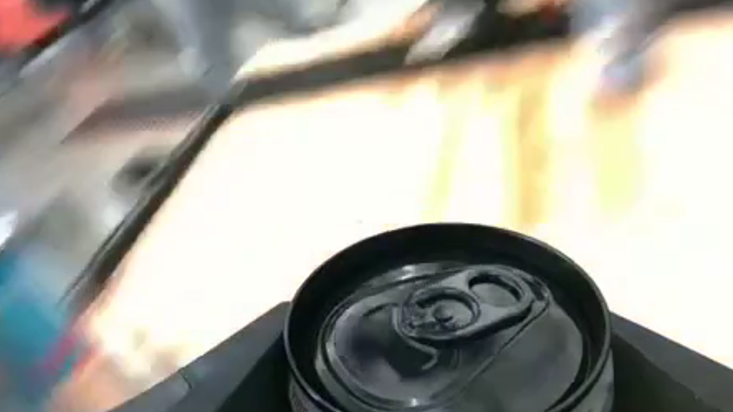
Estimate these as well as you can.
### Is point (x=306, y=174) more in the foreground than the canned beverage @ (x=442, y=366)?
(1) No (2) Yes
(1) No

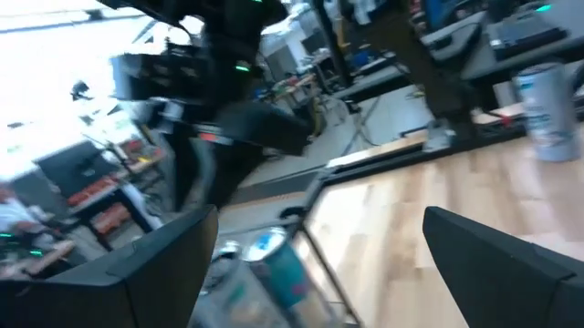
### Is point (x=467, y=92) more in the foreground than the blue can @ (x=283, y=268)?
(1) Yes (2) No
(2) No

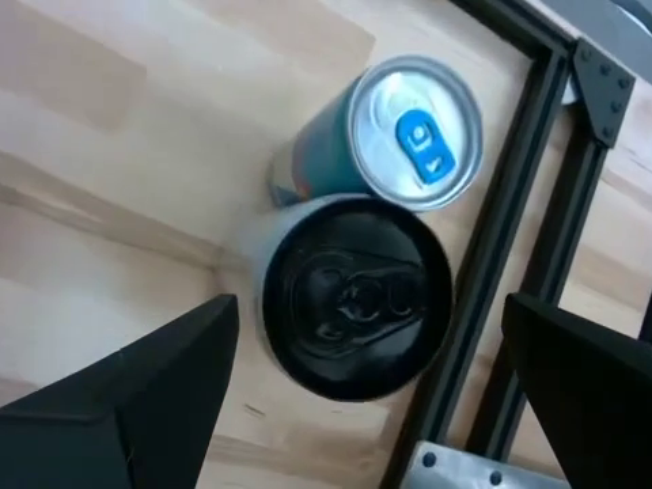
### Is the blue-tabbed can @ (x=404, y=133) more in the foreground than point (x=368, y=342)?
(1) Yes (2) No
(2) No

